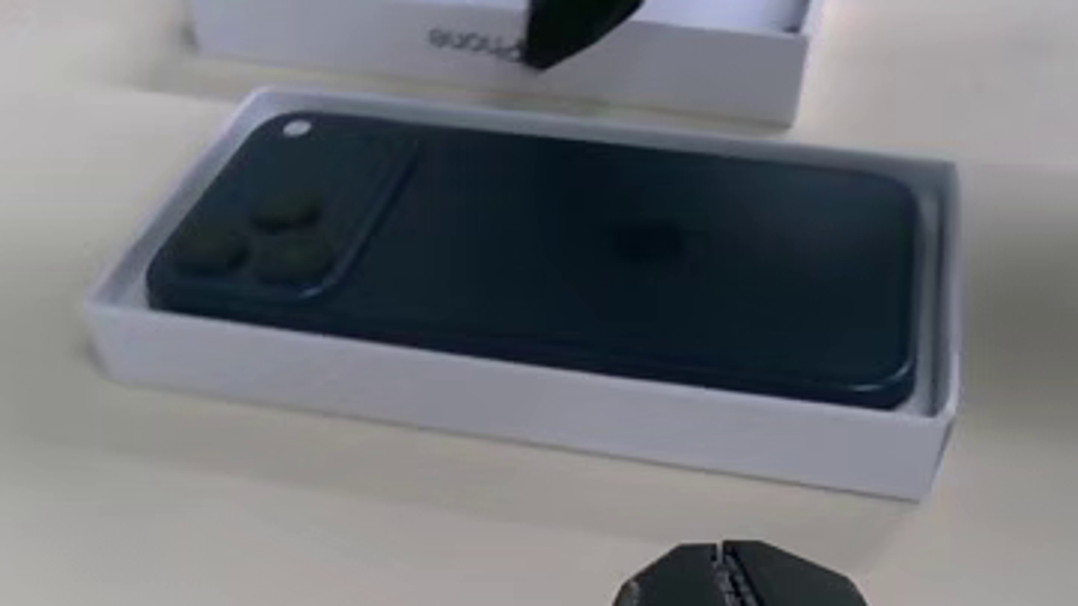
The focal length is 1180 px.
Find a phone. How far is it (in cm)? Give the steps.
Location: (691, 267)
Edges: (195, 204), (921, 295)
Apparent size = √((921 - 195)² + (295 - 204)²) = 732 px
Real size ≈ 14.6 cm
Depth = focal length × real size / apparent size = 1180 × 14.6 / 732 = 23.5 cm
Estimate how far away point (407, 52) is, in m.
0.30
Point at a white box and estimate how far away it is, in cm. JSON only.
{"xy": [837, 446], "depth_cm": 20.8}
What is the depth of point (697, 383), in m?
0.21
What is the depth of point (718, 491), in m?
0.21
